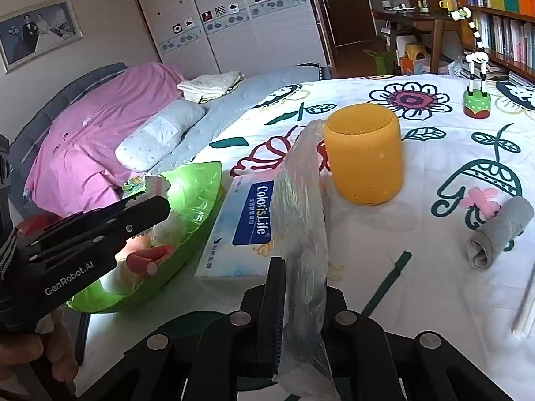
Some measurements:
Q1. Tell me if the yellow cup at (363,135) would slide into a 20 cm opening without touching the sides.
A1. yes

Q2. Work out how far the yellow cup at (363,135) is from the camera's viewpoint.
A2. around 20.9 cm

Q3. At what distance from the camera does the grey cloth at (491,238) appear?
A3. around 15.9 cm

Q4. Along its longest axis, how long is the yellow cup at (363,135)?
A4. around 9.6 cm

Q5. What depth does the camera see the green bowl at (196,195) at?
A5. around 33.9 cm

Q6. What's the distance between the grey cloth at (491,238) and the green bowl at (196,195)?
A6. around 32.7 cm

